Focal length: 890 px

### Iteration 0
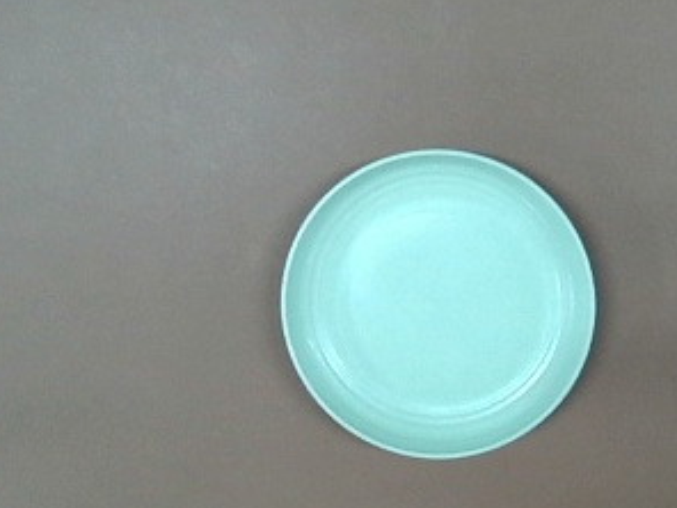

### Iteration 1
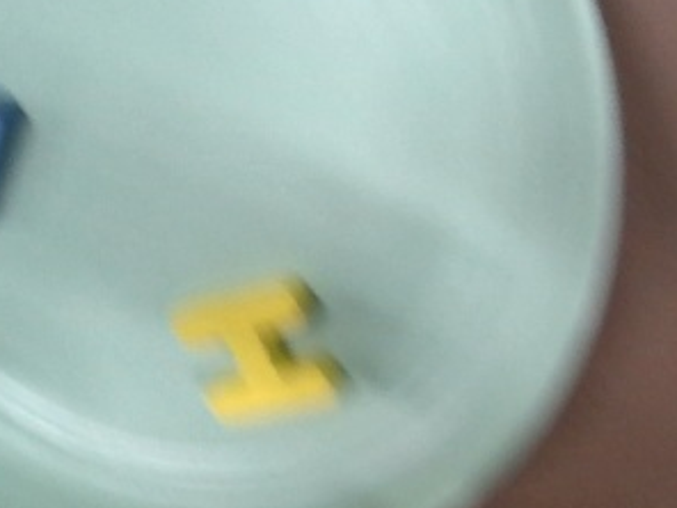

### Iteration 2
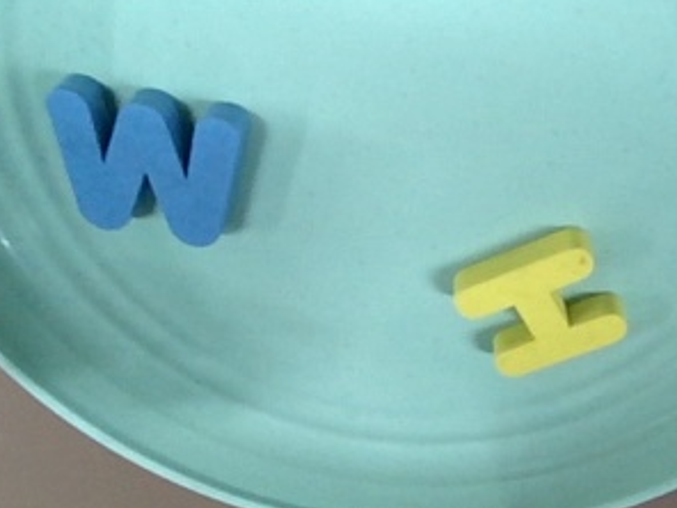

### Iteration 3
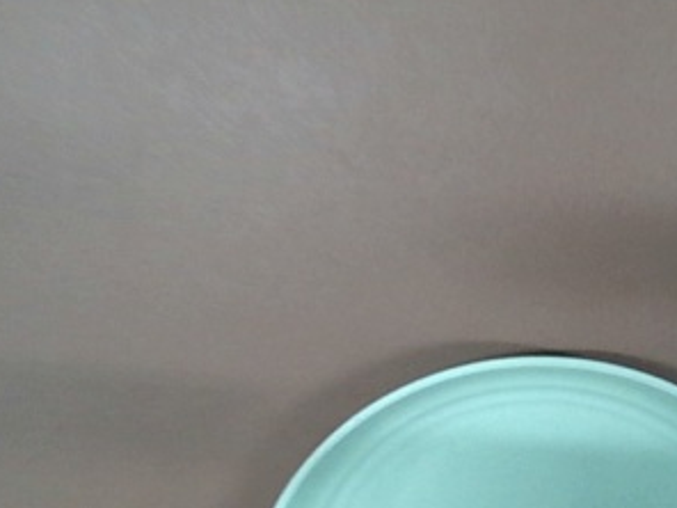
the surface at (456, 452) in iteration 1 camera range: 20 centimeters
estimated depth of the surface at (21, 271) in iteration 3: 33 centimeters
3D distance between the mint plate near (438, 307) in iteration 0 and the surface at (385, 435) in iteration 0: 9 centimeters
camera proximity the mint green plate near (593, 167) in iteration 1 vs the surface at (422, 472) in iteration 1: the mint green plate near (593, 167) in iteration 1
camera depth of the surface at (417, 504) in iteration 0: 60 centimeters
